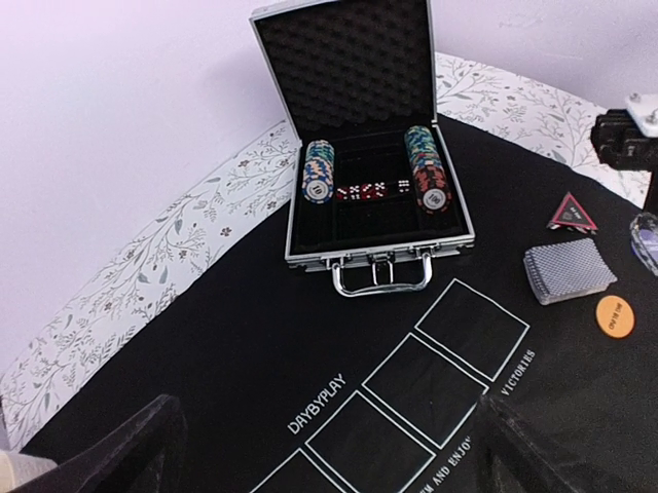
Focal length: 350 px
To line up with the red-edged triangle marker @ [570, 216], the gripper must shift right.
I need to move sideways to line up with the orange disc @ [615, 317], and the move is 0.298 meters right.
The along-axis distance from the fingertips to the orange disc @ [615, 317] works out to 0.150 meters.
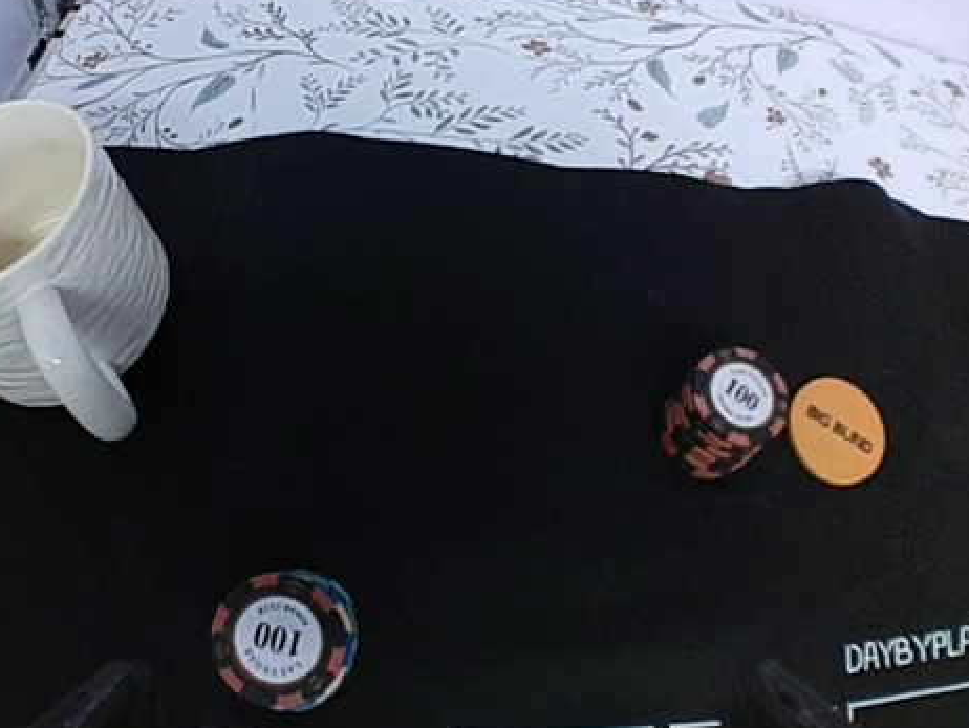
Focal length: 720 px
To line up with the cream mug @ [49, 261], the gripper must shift left.
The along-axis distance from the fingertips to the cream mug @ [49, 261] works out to 0.139 meters.
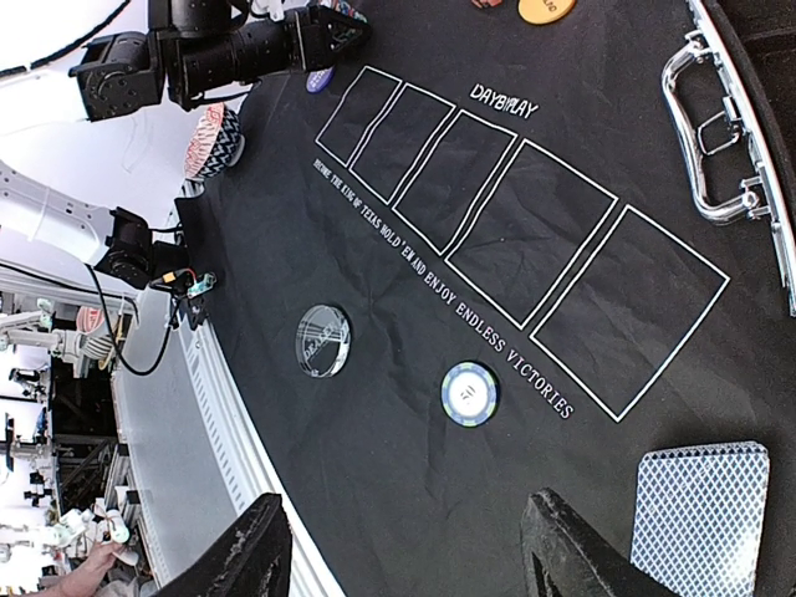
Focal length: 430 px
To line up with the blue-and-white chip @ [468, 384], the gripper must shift right.
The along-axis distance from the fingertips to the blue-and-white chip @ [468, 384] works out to 0.146 meters.
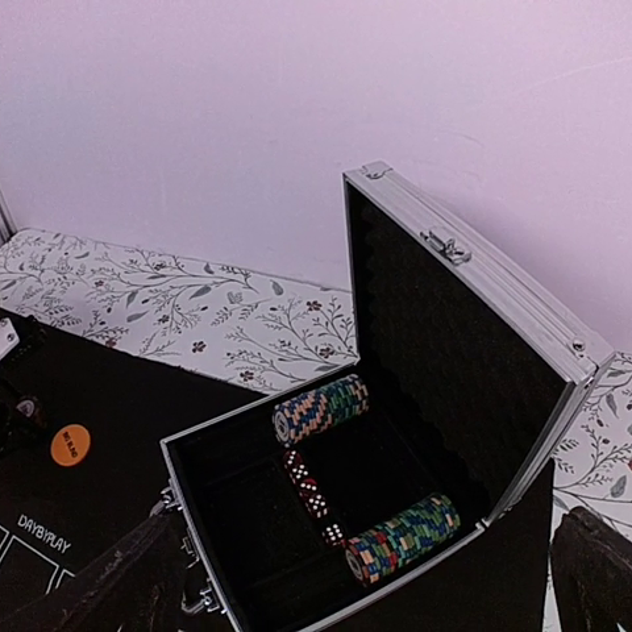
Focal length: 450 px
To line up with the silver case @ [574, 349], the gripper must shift right.
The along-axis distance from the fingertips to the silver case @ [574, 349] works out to 0.095 meters.
